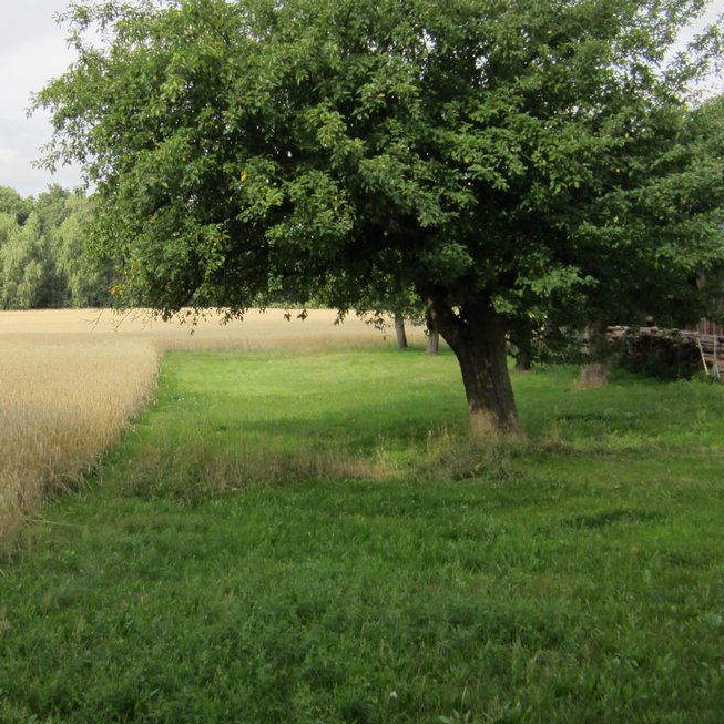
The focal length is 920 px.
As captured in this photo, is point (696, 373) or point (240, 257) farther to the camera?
point (696, 373)

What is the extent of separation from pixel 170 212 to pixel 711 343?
73.9 feet

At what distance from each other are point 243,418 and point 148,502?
1027 cm

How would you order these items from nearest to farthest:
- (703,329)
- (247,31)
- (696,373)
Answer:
(247,31), (696,373), (703,329)

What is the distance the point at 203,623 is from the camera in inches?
259

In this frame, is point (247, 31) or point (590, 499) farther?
point (247, 31)

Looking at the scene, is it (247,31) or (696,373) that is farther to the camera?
(696,373)

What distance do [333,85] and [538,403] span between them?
42.7 ft

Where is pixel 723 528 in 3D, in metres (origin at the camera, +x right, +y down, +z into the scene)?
(3.75, 1.72, 9.69)

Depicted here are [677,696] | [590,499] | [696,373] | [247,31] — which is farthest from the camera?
[696,373]

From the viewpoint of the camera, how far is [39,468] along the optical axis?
472 inches

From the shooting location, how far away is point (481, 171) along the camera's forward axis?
12.0 m

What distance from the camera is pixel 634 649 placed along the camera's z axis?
19.9ft

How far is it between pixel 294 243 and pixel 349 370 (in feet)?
81.5

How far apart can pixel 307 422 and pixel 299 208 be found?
9.53 metres

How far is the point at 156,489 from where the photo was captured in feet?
40.2

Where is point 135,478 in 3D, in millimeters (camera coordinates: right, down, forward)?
(-3109, 1591, 12647)

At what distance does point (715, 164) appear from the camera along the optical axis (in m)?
13.6

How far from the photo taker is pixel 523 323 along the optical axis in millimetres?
15826

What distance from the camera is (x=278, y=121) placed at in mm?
12371

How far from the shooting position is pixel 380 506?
1128cm

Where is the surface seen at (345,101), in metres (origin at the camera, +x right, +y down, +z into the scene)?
(-0.23, -3.65, 12.62)

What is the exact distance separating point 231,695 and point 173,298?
10.0 meters
